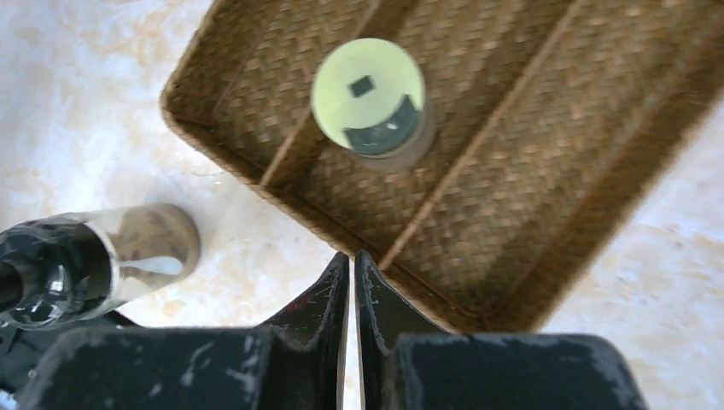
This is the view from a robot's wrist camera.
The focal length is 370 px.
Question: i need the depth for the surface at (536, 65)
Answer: 18.7 centimetres

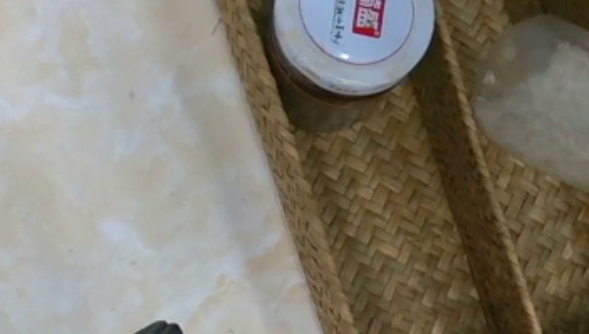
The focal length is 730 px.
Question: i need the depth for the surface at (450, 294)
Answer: 36.8 centimetres

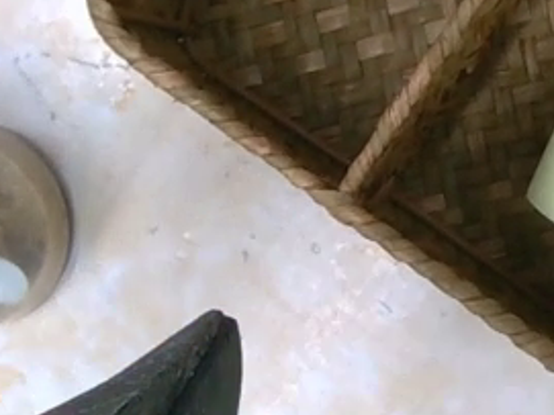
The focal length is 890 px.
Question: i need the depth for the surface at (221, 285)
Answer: 28.4 centimetres

